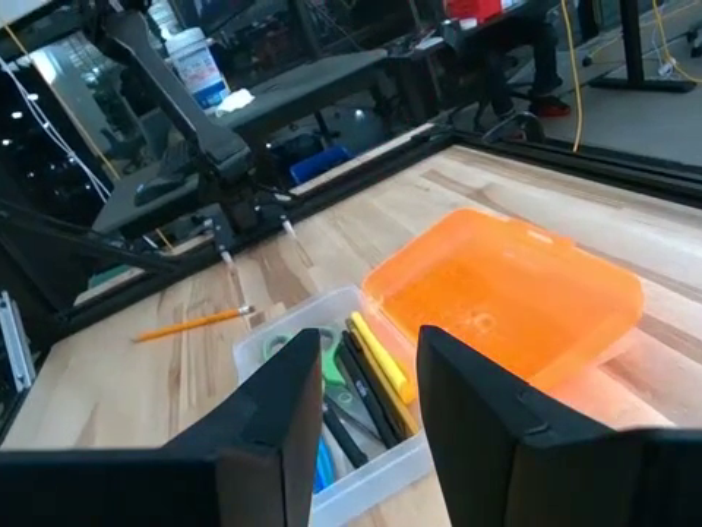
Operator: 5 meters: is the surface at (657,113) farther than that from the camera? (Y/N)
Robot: N
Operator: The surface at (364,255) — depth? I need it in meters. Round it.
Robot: 0.58 meters
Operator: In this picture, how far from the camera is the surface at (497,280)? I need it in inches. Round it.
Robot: 17 inches
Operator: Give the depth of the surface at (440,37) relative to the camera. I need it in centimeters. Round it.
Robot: 229 centimeters
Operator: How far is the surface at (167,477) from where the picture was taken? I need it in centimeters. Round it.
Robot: 3 centimeters
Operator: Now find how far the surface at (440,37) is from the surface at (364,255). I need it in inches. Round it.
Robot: 81 inches
